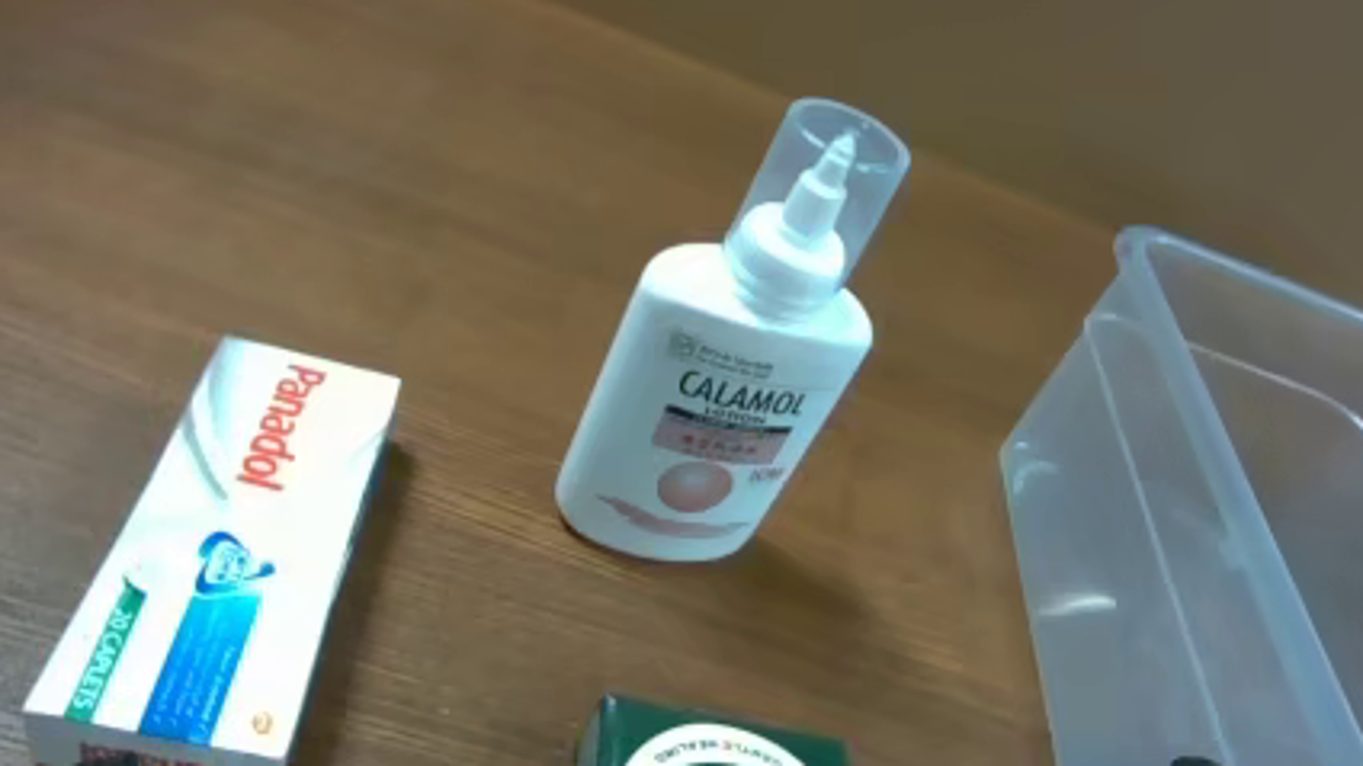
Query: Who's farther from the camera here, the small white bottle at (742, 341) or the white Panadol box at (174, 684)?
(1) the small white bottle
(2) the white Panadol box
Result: 1
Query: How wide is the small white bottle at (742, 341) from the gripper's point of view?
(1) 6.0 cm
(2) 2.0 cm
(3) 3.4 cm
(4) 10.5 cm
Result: 1
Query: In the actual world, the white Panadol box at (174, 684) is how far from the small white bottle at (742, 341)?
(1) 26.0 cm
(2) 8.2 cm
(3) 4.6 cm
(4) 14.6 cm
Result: 4
